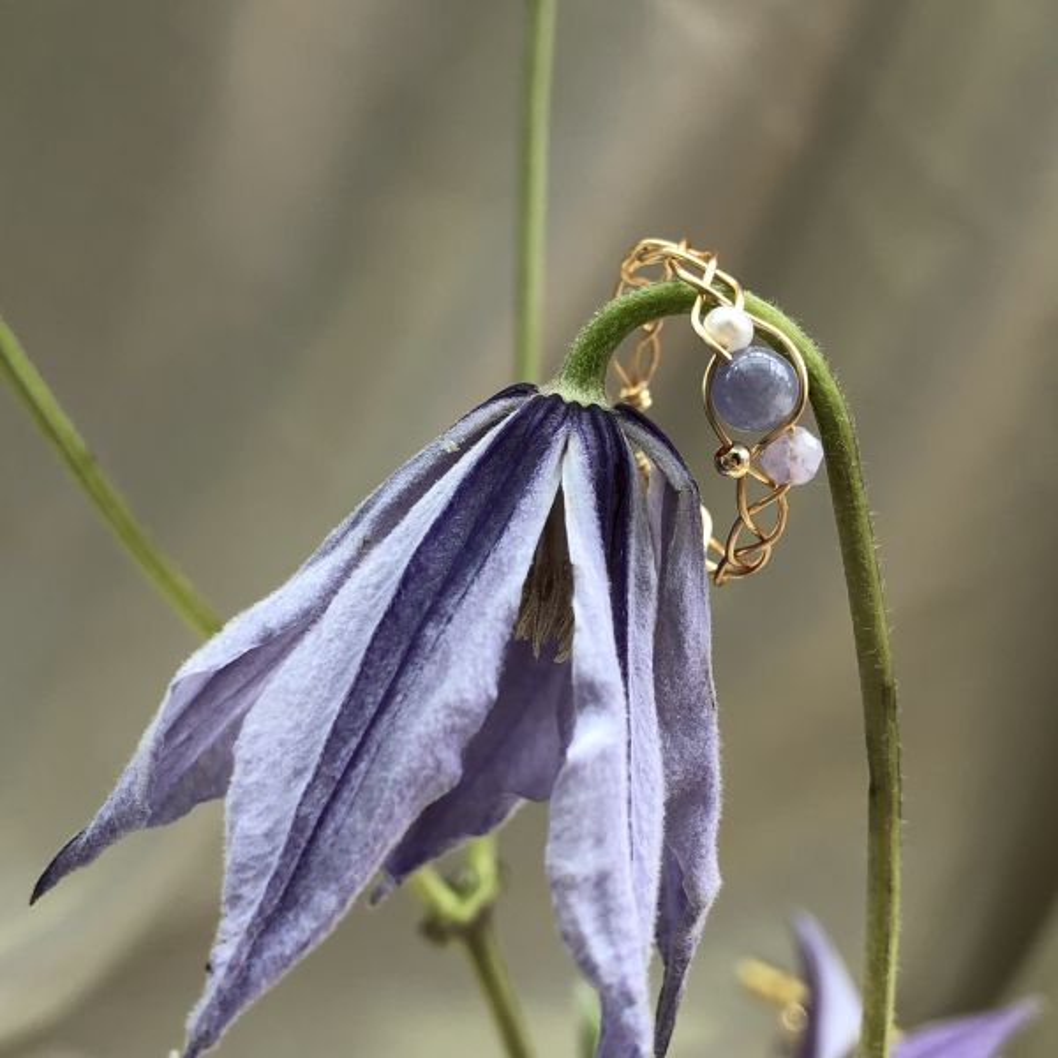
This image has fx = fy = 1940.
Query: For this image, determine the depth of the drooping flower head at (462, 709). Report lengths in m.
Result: 0.104 metres.
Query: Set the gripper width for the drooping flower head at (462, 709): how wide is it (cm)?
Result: 4.3 centimetres.
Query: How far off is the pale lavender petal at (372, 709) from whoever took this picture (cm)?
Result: 10.6 centimetres.
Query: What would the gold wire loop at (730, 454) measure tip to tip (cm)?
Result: 2.2 centimetres.
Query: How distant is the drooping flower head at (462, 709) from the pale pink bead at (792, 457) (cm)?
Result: 2.7 centimetres.
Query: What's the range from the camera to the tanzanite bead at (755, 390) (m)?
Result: 0.113 metres.
